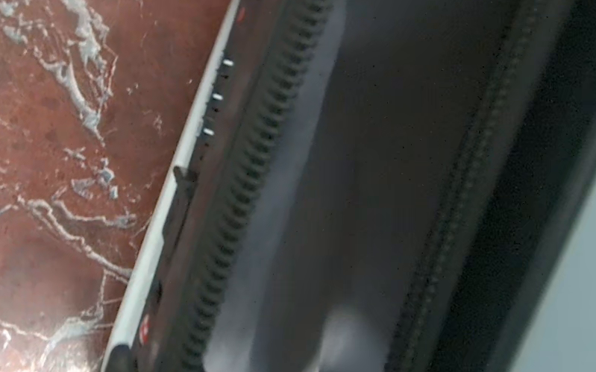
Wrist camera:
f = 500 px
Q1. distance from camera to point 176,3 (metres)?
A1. Roughly 0.178 m

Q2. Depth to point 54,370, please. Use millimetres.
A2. Roughly 186 mm

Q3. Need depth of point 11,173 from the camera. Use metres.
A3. Roughly 0.163 m

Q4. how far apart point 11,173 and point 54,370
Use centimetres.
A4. Roughly 7.2 cm

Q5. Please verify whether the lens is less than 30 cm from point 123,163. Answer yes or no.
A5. Yes

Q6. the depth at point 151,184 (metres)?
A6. Roughly 0.188 m

